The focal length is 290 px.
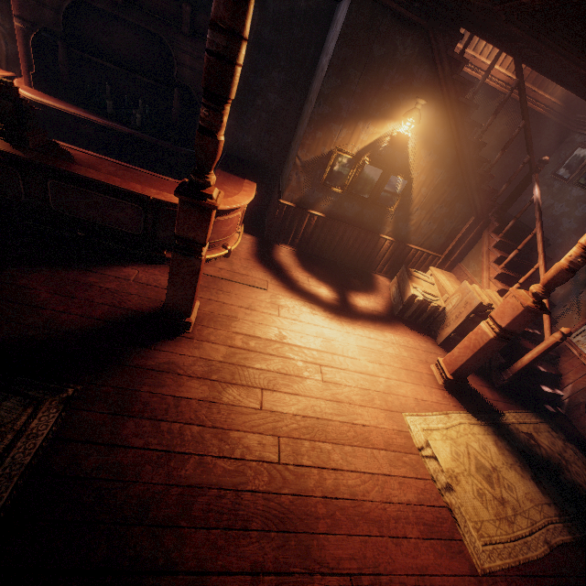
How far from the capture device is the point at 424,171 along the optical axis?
5.16 meters

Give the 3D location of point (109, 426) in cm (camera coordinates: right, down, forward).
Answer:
(-153, 111, 245)

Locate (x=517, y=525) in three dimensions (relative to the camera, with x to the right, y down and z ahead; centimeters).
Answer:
(235, 242, 306)

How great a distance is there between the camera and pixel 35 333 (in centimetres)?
281

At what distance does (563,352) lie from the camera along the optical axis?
519 cm

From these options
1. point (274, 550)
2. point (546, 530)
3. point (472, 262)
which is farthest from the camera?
point (472, 262)

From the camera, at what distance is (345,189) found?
208 inches

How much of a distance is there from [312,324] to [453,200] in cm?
370

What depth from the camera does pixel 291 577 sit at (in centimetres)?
212

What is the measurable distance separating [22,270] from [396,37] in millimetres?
5571

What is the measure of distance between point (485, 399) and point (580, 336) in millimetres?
2204

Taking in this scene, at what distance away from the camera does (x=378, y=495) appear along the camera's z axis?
2.80 meters

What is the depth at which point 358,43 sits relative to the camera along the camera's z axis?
405 cm

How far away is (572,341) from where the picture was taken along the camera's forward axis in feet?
16.7

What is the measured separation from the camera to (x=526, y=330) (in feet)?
16.8

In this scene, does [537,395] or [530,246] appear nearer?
[537,395]

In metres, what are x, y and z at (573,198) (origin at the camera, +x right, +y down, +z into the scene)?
(5.46, -1.84, 5.70)

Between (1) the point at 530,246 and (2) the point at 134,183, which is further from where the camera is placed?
(1) the point at 530,246

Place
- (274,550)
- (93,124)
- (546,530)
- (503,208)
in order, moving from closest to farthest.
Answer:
(274,550), (546,530), (93,124), (503,208)

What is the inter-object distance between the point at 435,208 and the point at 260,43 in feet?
13.9

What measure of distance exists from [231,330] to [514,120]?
6.89m

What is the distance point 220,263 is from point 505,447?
4.75 meters
